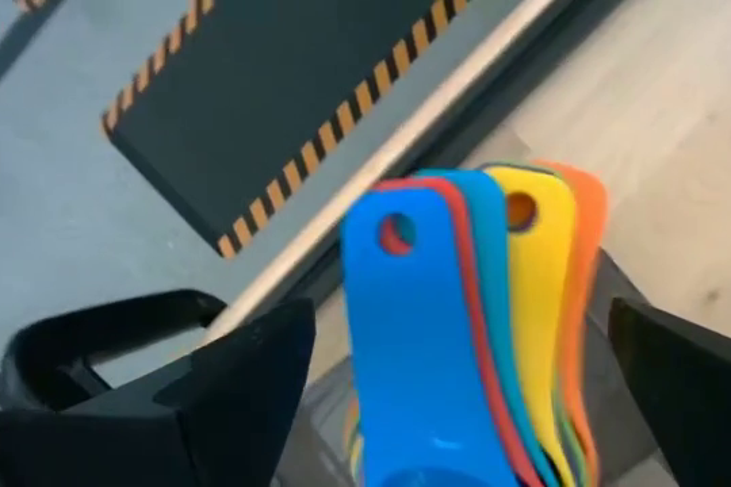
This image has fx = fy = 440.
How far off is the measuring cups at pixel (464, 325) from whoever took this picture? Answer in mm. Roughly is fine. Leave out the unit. 110
